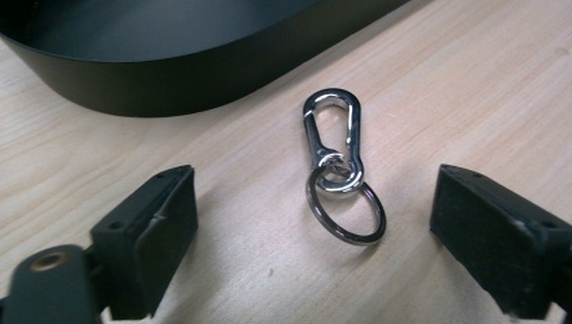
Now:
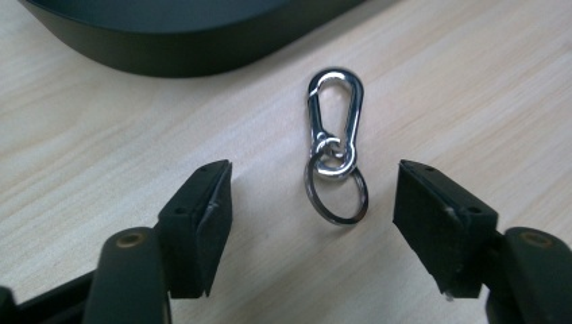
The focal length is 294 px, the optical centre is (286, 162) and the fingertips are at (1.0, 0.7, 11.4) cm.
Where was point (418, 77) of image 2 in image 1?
[416, 91]
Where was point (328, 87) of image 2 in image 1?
[324, 108]
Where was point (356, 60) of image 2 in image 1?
[349, 83]
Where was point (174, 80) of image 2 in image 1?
[167, 118]
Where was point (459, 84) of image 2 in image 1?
[460, 93]
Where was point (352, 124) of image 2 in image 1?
[354, 137]
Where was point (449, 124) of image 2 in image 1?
[460, 132]
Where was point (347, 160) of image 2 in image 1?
[353, 174]
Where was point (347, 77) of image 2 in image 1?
[341, 96]
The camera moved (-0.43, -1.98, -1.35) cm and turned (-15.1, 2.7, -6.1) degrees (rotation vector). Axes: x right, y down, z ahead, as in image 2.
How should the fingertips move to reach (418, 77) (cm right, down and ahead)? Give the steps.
Match in image 1: (416, 91)
Lens distortion: small
Without the rotation = (416, 91) rotated by (15.1, -2.7, 6.1) degrees = (423, 19)
Disparity in y = 19 - 77 = -58 px
Pixels from centre = 19 - 162 = -143 px
Depth = (focal length * move down - pixels from centre * move ahead) / disparity = (294 * (-1.98) - (-143) * (-1.35)) / (-58) = (-582.12 - 193.05) / (-58) = -775.17 / (-58) = 13.4 cm
Right of the camera = (x - centre x) * depth / focal length = (418 - 286) * 13.4 / 294 = 6.0 cm
Down from the camera = (y - centre y) * depth / focal length = (77 - 162) * 13.4 / 294 = -3.9 cm
From the fingertips = (right, down, depth) - fingertips = (6.0, -3.9, 13.4) - (1.0, 0.7, 11.4) = (5.0, -4.6, 2.0) cm
Between the fingers? no
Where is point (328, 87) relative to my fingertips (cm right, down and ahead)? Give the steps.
Match in image 1: (324, 108)
Lens distortion: small
Without the rotation = (324, 108) rotated by (15.1, -2.7, 6.1) degrees = (323, 27)
Disparity in y = 27 - 87 = -60 px
Pixels from centre = 27 - 162 = -135 px
Depth = (focal length * move down - pixels from centre * move ahead) / disparity = (294 * (-1.98) - (-135) * (-1.35)) / (-60) = (-582.12 - 182.25) / (-60) = -764.37 / (-60) = 12.7 cm
Right of the camera = (x - centre x) * depth / focal length = (328 - 286) * 12.7 / 294 = 1.8 cm
Down from the camera = (y - centre y) * depth / focal length = (87 - 162) * 12.7 / 294 = -3.2 cm
From the fingertips = (right, down, depth) - fingertips = (1.8, -3.2, 12.7) - (1.0, 0.7, 11.4) = (0.8, -3.9, 1.3) cm
Between the fingers? no
